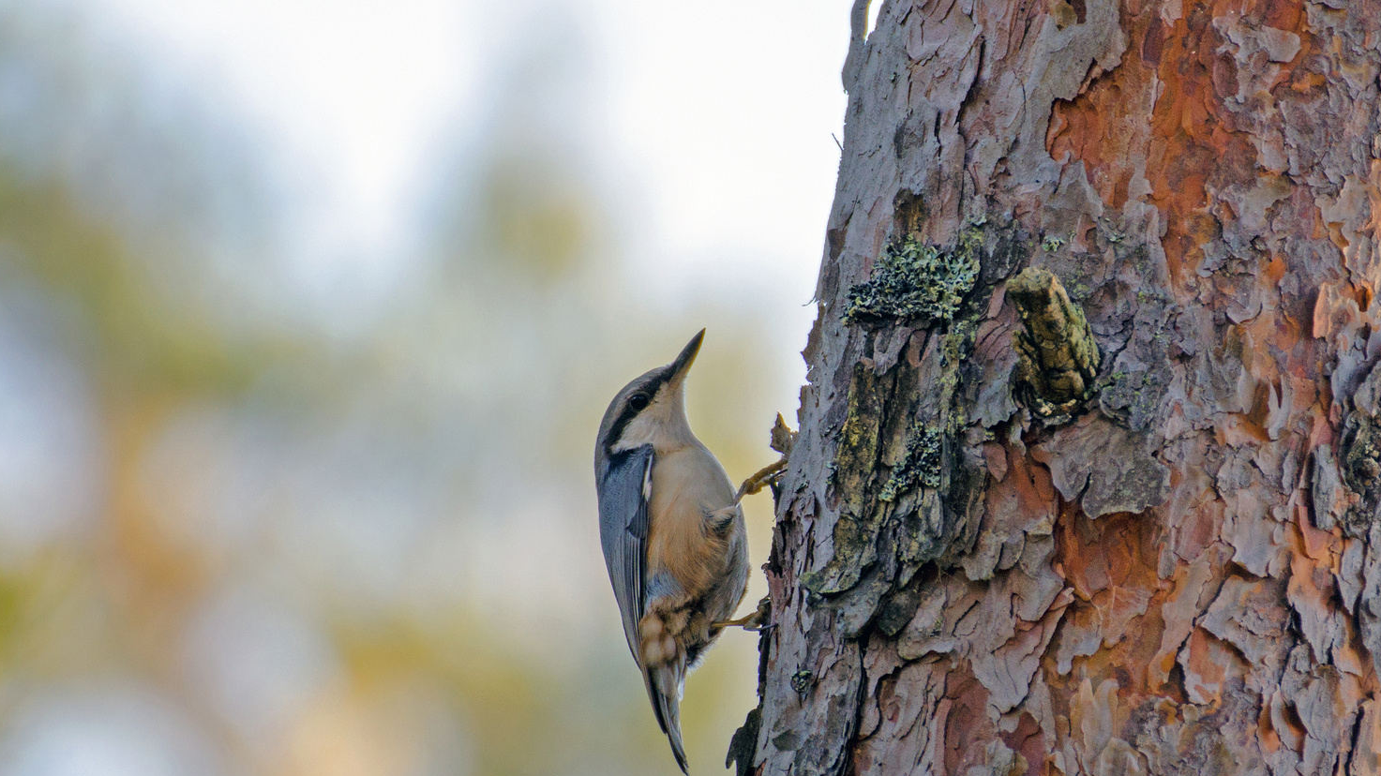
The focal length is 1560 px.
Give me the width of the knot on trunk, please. About 2.2 cm, judging by the image.
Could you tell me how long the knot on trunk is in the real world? I'd say 4.6 cm.
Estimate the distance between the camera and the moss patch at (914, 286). 51.0 cm or so.
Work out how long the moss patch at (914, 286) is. Around 4.6 cm, longest side.
